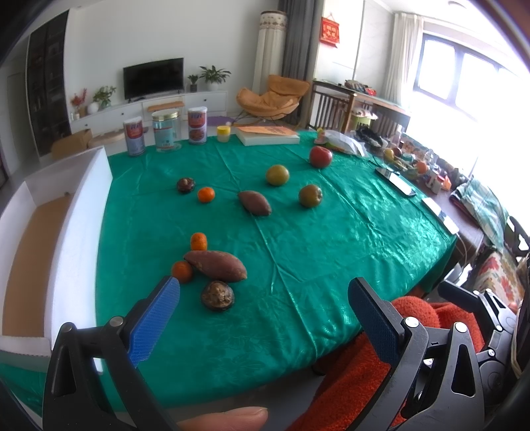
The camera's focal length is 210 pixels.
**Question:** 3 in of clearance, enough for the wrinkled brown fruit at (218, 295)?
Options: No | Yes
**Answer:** Yes

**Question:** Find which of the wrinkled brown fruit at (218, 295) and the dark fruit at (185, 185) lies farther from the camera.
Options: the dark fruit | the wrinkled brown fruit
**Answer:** the dark fruit

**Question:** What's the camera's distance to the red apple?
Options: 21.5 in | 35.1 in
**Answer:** 21.5 in

